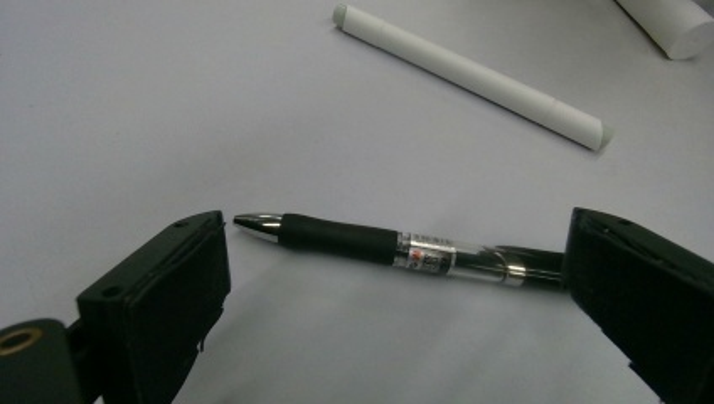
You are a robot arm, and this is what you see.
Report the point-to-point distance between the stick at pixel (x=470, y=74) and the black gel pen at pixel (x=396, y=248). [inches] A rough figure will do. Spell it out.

four inches

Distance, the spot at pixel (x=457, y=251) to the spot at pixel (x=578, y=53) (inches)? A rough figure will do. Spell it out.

seven inches

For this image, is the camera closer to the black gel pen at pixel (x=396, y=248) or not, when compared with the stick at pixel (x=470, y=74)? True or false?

true

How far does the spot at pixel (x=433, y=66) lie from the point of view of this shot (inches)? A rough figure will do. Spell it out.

seven inches

